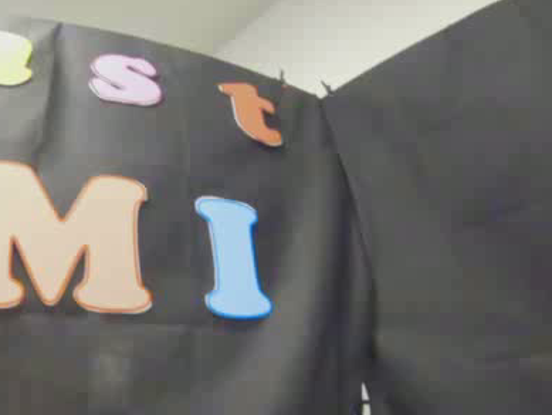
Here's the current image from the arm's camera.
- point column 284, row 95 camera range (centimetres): 132.8
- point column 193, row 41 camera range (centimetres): 249.7
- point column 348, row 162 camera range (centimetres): 128.8
